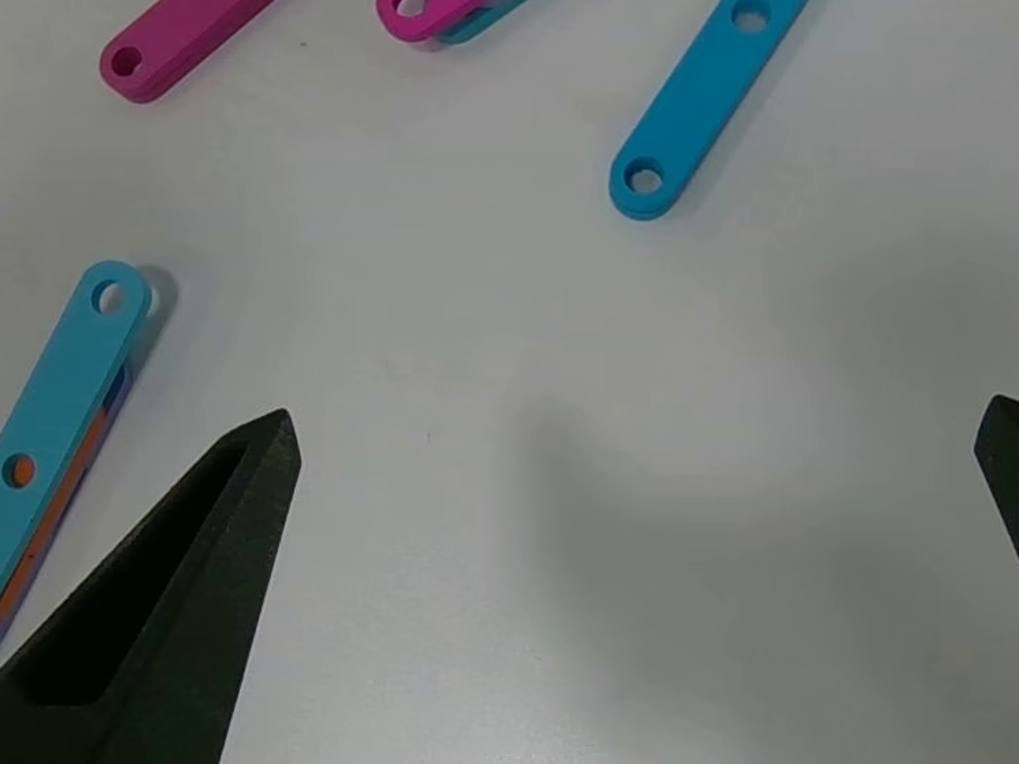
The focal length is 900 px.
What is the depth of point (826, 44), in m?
0.228
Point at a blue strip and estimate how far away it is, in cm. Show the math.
Location: (675, 134)
Edge pixels: (681, 60), (743, 101)
Apparent size = sqrt((743 - 681)^2 + (101 - 60)^2) = 74 px
True size ≈ 1.9 cm
Distance = focal length * true size / apparent size = 900 * 1.9 / 74 = 23.1 cm
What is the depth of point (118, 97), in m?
0.253
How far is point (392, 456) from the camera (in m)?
0.225
